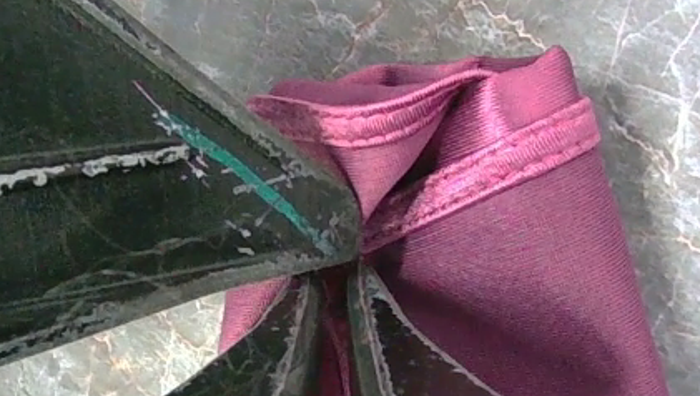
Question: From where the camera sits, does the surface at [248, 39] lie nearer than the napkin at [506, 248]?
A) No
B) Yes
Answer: A) No

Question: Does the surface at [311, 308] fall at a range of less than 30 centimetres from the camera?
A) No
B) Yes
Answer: B) Yes

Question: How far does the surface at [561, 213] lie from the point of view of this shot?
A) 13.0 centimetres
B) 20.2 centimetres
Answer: A) 13.0 centimetres

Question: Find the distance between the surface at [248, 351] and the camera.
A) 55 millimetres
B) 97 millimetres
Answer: B) 97 millimetres

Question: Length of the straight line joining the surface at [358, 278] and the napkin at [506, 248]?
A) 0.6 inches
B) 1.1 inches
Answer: B) 1.1 inches

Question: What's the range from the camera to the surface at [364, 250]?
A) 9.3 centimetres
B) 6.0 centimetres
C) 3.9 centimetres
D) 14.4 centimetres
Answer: D) 14.4 centimetres

